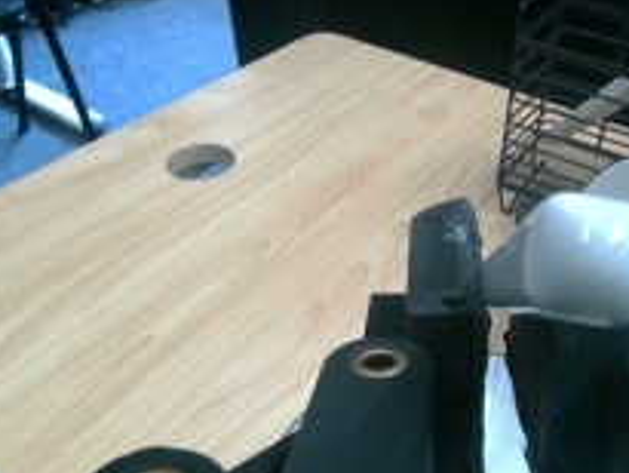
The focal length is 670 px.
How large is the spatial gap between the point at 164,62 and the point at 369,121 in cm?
161.2

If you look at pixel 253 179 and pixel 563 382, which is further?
pixel 253 179

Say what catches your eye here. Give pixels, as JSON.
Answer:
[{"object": "spoon", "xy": [578, 256]}]

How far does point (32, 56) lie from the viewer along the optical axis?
210.2cm

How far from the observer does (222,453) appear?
1.064 feet

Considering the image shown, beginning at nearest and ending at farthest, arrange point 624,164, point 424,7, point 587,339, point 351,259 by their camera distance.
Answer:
point 587,339, point 624,164, point 351,259, point 424,7

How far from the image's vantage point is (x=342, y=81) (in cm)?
61.5

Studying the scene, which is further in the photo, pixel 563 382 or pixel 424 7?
pixel 424 7

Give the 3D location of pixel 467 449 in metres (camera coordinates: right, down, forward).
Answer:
(0.019, 0.027, 0.081)

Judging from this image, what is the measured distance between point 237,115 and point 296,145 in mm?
69

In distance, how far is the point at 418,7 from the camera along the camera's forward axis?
5.025 ft

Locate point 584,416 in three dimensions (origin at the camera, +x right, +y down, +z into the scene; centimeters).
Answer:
(3.2, 2.1, 7.5)

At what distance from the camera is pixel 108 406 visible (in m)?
0.351

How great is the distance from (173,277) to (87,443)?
0.376 ft

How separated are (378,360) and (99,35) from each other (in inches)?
90.95

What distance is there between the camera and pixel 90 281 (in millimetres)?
424

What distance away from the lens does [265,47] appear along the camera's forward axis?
5.376 ft

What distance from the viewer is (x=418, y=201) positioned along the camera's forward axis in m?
0.469
